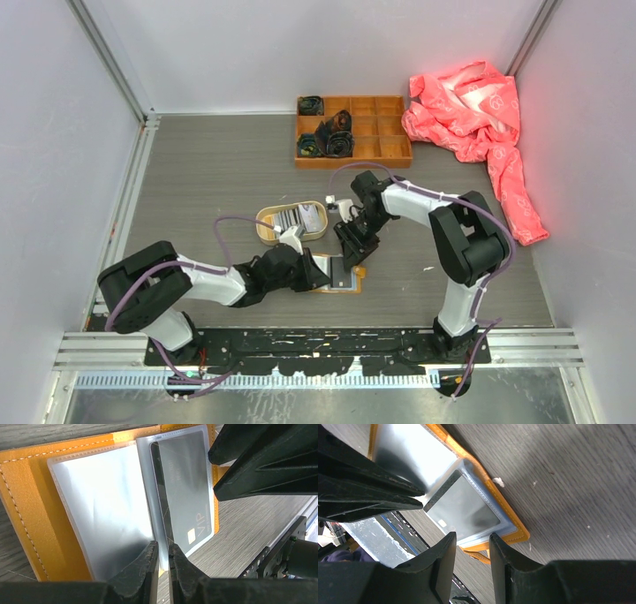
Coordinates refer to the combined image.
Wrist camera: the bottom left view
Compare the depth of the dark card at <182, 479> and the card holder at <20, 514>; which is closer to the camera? The card holder is nearer the lens.
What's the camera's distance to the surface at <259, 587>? Around 3.3 cm.
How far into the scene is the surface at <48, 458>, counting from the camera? The depth is 10.0 cm.
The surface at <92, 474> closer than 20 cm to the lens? yes
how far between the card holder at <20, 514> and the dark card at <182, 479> Looks like 9.7 cm.
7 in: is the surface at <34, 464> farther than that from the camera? no
